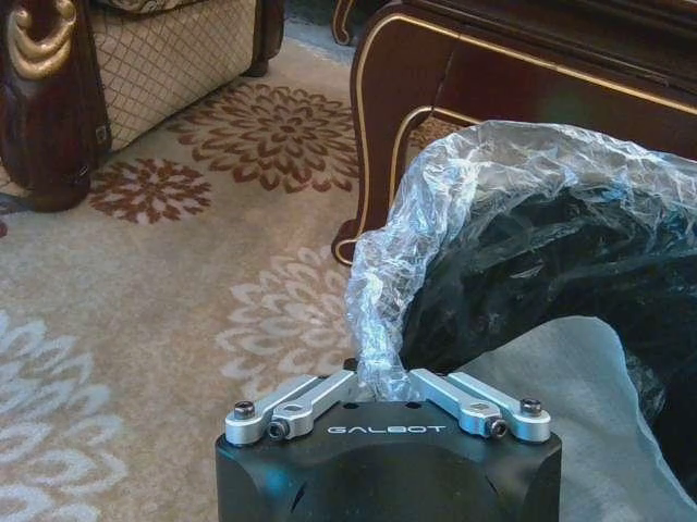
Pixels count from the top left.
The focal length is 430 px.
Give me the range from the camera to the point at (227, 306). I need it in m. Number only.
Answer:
0.673
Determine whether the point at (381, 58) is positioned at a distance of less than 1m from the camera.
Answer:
yes
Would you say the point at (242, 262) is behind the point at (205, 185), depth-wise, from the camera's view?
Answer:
no
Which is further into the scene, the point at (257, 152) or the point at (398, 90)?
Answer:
point at (257, 152)
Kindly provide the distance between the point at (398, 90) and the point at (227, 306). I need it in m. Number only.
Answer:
0.406
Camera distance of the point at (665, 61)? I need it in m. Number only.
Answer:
0.484
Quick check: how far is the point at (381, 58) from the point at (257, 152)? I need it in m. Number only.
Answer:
0.535
